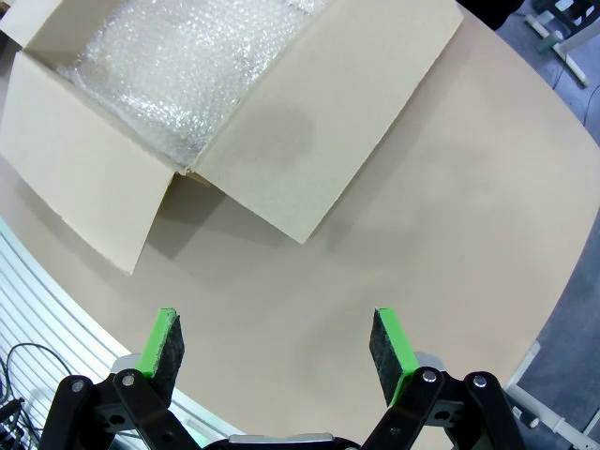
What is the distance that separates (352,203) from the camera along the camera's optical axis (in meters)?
0.347

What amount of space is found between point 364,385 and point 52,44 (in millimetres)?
539

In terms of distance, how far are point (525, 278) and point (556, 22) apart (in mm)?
1905

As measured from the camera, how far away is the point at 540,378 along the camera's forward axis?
4.158 ft

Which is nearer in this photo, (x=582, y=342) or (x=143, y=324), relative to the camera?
(x=143, y=324)

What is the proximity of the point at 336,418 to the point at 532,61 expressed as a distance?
69.74 inches

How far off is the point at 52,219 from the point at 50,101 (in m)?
0.170

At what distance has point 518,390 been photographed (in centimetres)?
115.3

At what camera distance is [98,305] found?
0.343 metres

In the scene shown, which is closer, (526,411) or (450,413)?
(450,413)

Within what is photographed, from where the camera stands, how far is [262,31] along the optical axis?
32.5 centimetres

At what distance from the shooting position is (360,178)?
347mm

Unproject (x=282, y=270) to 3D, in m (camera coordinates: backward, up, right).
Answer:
(-0.347, -0.040, -0.018)

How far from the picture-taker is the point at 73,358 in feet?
1.595

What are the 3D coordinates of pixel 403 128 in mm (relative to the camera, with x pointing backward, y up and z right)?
(-347, 112, 112)

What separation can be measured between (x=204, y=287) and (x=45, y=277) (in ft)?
1.241

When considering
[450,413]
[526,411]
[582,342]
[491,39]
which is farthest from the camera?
[582,342]

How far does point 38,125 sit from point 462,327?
0.496 metres

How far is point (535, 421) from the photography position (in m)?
0.923

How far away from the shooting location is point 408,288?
0.352m

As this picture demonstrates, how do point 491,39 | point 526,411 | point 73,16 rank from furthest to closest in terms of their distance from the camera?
point 526,411
point 491,39
point 73,16

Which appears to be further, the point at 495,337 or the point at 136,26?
the point at 495,337

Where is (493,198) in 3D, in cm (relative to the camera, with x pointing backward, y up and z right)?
(-35.3, 3.9, 22.7)
